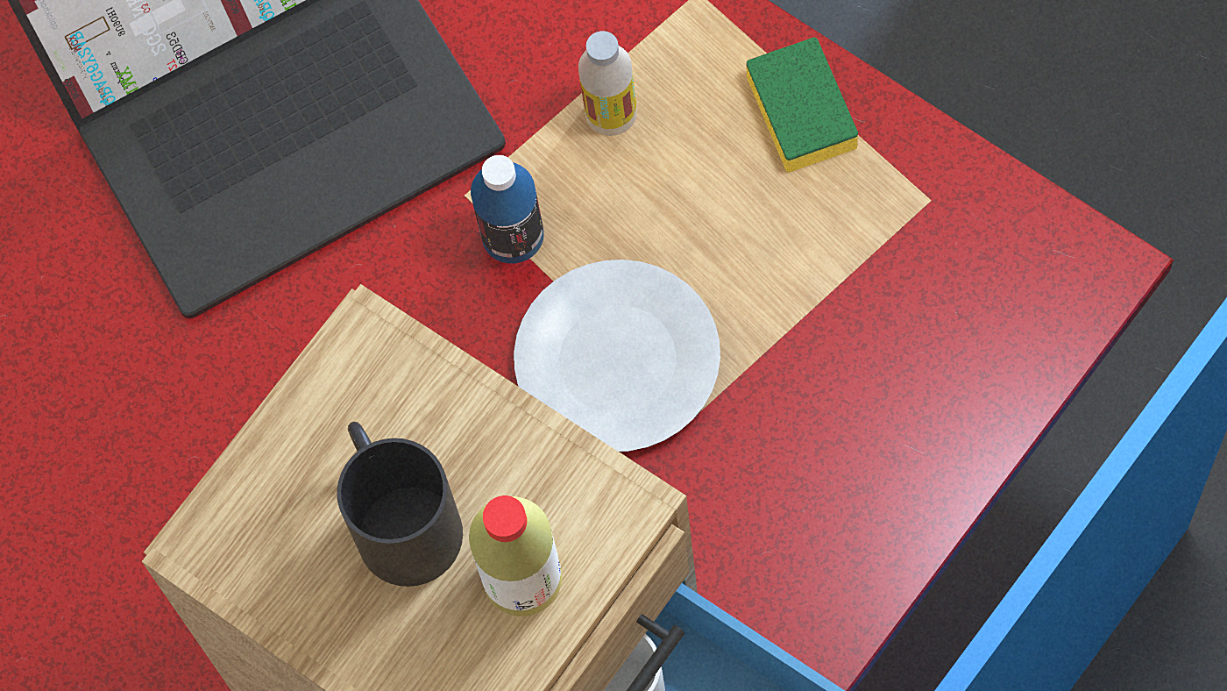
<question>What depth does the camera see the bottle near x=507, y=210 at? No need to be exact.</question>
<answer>2.7 m</answer>
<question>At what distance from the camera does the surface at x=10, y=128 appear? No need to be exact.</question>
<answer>2.9 m</answer>
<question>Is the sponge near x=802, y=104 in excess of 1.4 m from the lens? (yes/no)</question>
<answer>yes</answer>
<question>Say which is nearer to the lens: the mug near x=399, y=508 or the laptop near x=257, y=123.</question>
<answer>the mug</answer>
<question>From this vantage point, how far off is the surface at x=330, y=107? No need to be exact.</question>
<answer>2.8 m</answer>
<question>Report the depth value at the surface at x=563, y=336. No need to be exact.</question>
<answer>2.7 m</answer>
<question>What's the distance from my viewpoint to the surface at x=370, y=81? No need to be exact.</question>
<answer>2.8 m</answer>
